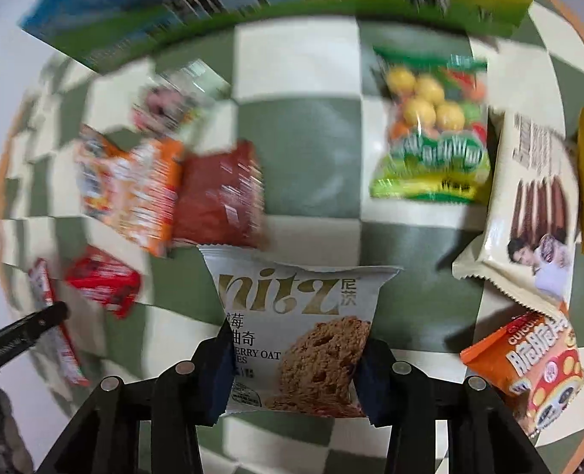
1. Depth of the white Nitz oat cookie packet near (302, 326) from the viewer?
88 mm
2. i need the depth for the surface at (426, 43)
104 mm
3. From where this photo was taken, how far away is the dark red packet near (220, 194)?
136 mm
